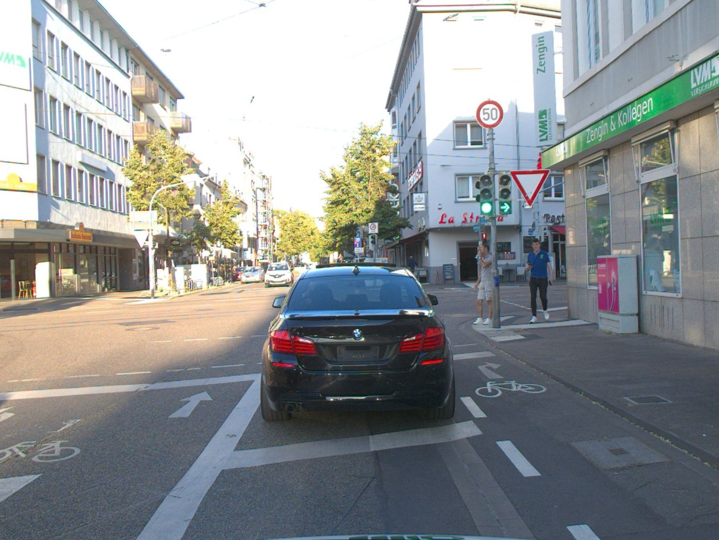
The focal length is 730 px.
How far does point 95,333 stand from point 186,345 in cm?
385

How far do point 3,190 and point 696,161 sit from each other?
100.0 feet

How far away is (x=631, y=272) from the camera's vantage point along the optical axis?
12.5m

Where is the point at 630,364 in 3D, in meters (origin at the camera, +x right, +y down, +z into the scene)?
(3.47, 1.15, 9.27)

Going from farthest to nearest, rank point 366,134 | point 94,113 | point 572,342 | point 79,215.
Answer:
point 366,134 > point 94,113 > point 79,215 > point 572,342

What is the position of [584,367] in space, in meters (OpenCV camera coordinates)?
(2.88, 1.19, 9.28)

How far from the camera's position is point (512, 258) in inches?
1749

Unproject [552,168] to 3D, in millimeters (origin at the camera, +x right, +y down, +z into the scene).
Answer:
(4025, -2007, 15102)

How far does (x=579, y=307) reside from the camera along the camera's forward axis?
16056mm

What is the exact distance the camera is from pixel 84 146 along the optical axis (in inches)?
1617

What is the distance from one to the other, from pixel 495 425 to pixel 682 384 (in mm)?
2711

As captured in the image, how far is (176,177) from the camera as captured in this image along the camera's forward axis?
1650 inches

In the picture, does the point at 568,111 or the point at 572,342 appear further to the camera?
the point at 568,111

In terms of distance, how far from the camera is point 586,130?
14.1 metres

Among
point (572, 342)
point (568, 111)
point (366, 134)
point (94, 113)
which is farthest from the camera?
point (366, 134)

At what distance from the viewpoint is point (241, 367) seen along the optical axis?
10812 mm

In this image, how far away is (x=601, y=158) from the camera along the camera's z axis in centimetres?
1420

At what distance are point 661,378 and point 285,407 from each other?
450 centimetres

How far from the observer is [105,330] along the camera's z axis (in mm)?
17029

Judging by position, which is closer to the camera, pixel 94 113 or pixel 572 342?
pixel 572 342

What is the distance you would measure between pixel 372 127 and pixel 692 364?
40119 mm

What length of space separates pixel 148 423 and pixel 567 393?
4446mm

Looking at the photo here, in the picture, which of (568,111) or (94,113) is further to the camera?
(94,113)
